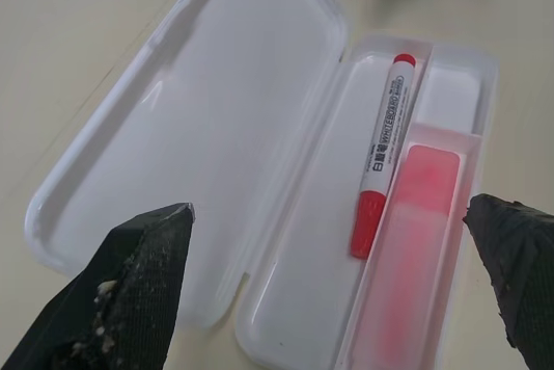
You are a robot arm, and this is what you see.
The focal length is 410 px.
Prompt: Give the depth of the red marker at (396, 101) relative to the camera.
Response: 224 mm

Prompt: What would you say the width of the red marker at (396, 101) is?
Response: 15 mm

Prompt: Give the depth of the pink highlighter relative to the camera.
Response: 173 mm

